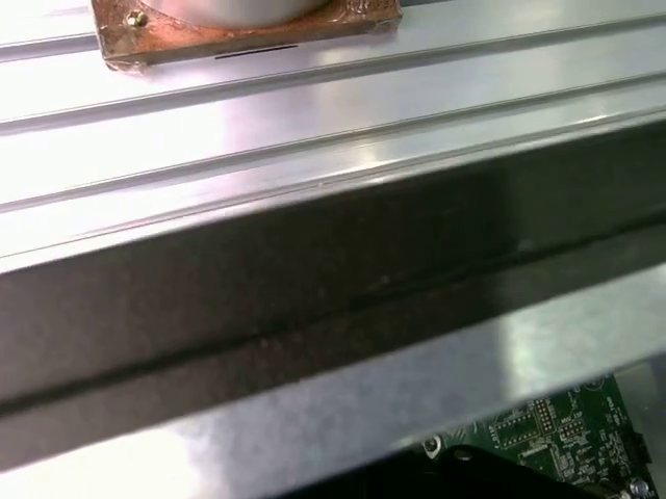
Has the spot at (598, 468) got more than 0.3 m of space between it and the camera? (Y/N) N
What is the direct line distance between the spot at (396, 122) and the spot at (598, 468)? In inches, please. 7.6 in
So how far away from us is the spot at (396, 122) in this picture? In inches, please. 8.8 in
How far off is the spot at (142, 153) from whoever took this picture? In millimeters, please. 200 mm
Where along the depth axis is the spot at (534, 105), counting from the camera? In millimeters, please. 239 mm
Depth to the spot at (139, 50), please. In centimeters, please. 20.0 cm
